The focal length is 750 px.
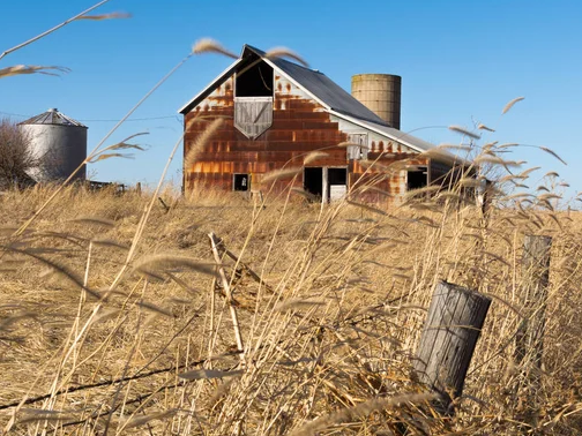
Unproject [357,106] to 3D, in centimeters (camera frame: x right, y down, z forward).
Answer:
(237, -398, 2690)

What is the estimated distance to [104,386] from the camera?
398 centimetres

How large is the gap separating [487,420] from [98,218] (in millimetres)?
1811

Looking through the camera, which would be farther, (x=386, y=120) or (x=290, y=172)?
(x=386, y=120)

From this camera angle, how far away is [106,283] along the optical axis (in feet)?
24.6

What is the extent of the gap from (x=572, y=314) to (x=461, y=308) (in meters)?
2.29

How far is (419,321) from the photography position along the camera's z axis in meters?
3.35

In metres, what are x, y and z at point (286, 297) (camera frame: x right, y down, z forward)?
(-0.01, 0.27, 2.60)

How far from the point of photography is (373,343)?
3.11 m

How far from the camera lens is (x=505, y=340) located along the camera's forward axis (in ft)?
12.1

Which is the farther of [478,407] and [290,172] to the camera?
[478,407]

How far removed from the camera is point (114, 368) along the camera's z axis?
447 cm

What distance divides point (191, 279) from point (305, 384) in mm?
5116

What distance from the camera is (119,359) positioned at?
4667mm

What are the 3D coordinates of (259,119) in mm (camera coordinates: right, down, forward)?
(-934, -2905, 22142)

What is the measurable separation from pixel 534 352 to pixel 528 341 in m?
0.09

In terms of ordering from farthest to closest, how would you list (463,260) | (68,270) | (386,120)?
(386,120), (463,260), (68,270)

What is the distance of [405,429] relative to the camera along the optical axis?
2.71 meters

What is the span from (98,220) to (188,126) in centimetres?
36

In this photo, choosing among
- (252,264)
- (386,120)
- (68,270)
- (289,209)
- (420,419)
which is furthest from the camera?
(386,120)

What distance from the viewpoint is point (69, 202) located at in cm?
1434

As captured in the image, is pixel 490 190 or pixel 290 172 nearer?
pixel 290 172

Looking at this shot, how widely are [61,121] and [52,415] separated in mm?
29370
